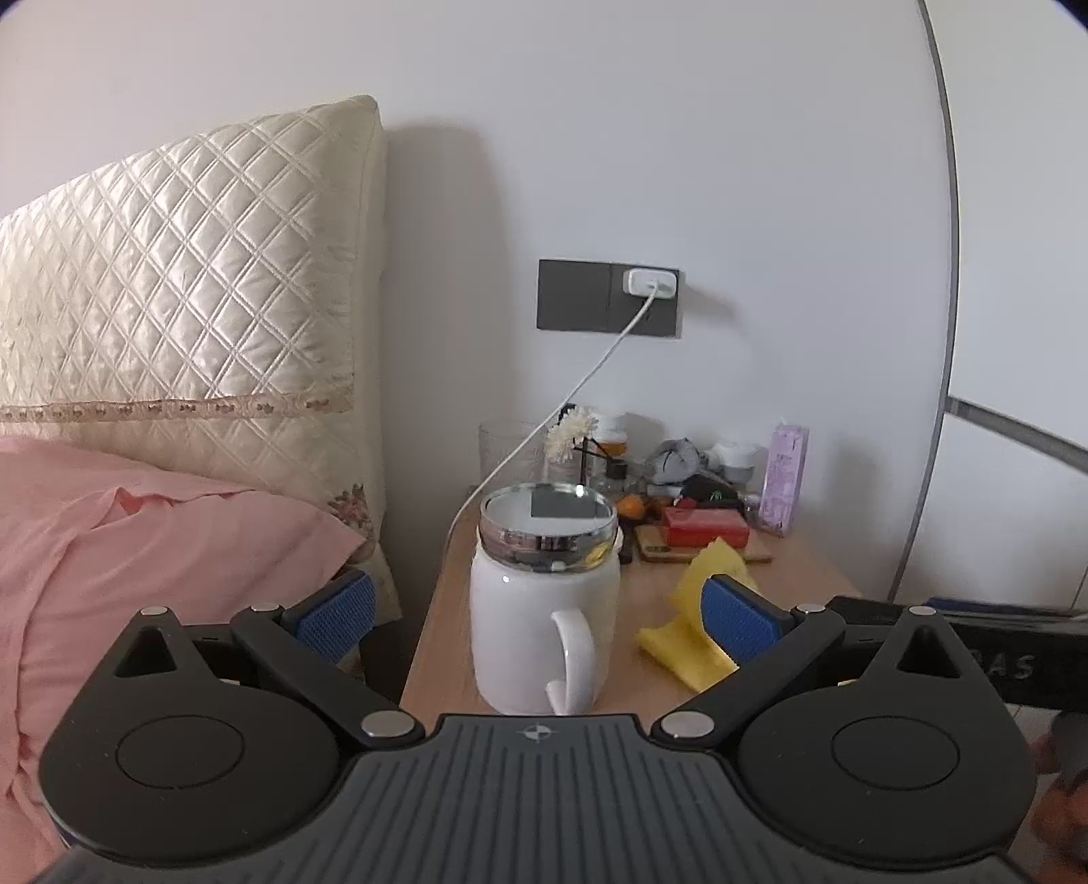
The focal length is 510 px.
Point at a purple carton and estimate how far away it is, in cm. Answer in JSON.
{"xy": [787, 446], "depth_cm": 50.4}
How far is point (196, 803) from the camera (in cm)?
3.7
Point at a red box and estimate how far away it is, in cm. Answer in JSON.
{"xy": [685, 526], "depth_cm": 48.3}
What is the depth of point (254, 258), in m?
0.435
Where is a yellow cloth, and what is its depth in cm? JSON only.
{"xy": [681, 646], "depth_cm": 32.9}
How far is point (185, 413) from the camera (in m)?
0.470
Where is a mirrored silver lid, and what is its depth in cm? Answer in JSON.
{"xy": [538, 526], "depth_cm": 25.7}
